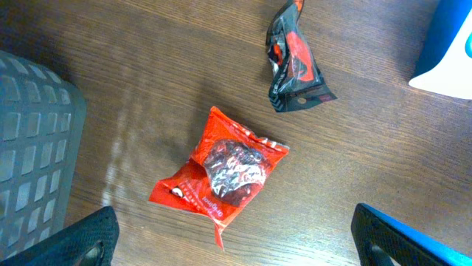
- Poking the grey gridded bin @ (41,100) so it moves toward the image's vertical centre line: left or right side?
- left
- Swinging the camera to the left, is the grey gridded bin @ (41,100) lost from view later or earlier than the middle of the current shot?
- later
